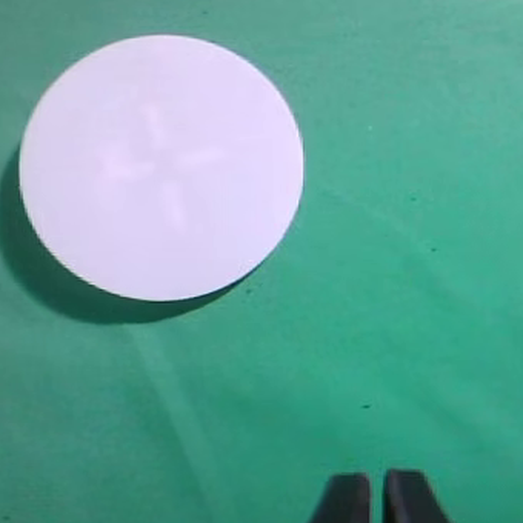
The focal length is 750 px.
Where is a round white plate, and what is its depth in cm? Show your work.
Position in the image: (162, 168)
Endpoints: (19, 168), (303, 168)
Apparent size = 303 − 19 = 284 px
True size ≈ 12.0 cm
Distance from the camera = focal length × true size / apparent size = 750 × 12.0 / 284 = 31.7 cm
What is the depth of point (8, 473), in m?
0.316
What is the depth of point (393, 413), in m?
0.308
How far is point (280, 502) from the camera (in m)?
0.306
